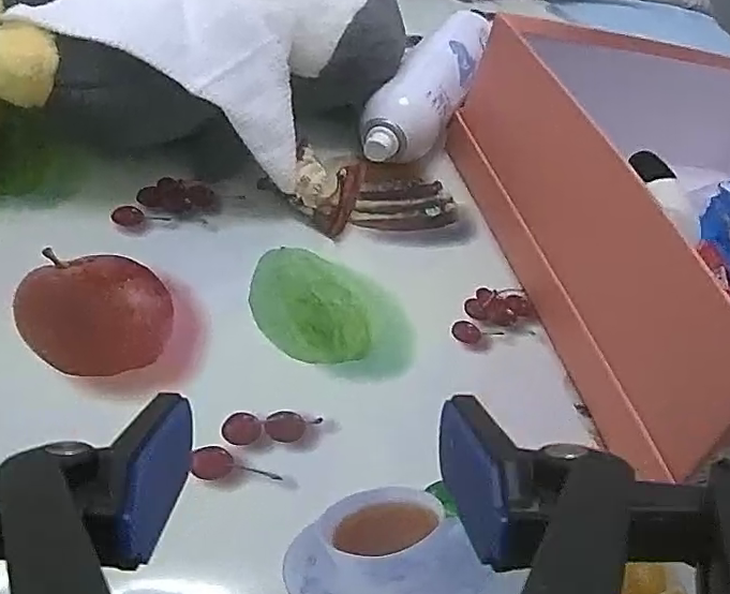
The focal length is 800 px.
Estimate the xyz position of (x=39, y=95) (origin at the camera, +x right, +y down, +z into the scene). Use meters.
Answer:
(-0.177, -0.107, 0.400)

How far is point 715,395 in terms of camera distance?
0.354m

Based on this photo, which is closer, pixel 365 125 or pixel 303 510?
pixel 303 510

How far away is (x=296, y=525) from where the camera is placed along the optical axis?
346mm

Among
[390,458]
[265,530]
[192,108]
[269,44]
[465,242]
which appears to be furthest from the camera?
[465,242]

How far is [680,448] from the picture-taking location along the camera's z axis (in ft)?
1.231

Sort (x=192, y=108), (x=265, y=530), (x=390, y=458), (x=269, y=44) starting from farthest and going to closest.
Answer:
(x=269, y=44)
(x=192, y=108)
(x=390, y=458)
(x=265, y=530)

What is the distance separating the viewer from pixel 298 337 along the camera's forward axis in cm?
43.0

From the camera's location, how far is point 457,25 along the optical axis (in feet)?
2.146

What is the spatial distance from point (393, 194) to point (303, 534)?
27.8cm

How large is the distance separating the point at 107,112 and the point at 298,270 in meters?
0.143

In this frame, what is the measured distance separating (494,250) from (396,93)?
0.428ft

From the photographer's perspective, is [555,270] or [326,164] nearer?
[555,270]

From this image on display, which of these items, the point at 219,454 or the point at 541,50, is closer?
the point at 219,454

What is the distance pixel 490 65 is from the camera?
55.4cm

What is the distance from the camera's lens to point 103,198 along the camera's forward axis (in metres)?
0.465

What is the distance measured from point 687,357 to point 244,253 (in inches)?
10.01

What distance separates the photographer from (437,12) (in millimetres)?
793

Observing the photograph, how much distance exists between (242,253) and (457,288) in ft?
0.440

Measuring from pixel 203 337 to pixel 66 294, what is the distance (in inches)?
3.02

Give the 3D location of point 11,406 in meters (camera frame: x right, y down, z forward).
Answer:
(-0.163, 0.054, 0.345)

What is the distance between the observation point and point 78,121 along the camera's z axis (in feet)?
1.385

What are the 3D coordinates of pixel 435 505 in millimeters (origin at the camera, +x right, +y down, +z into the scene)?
(34, 99, 373)
